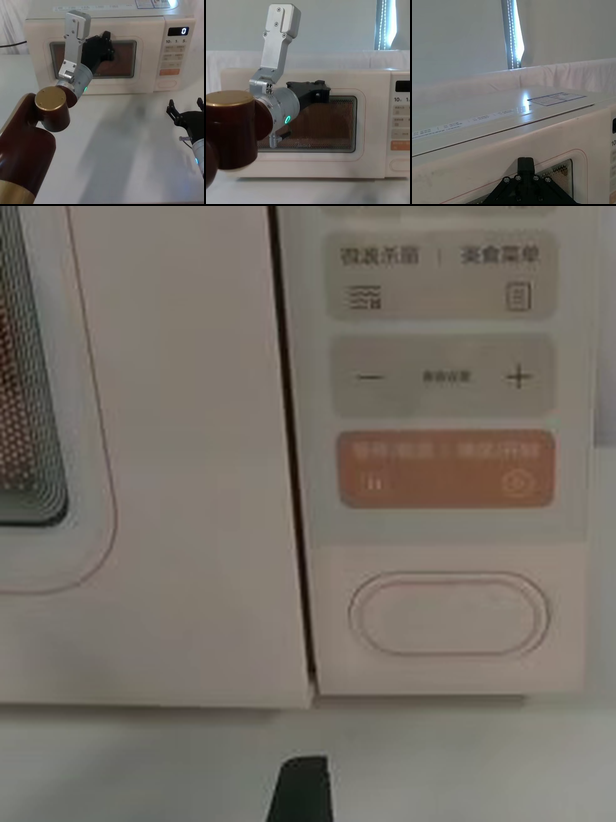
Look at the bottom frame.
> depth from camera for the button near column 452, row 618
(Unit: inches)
11.2 in
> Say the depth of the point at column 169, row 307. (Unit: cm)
25.9 cm
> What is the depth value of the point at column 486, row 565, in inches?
10.9 in
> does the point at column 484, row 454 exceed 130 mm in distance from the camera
yes
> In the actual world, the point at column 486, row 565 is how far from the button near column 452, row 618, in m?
0.020 m
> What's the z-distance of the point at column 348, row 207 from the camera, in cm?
23.8 cm
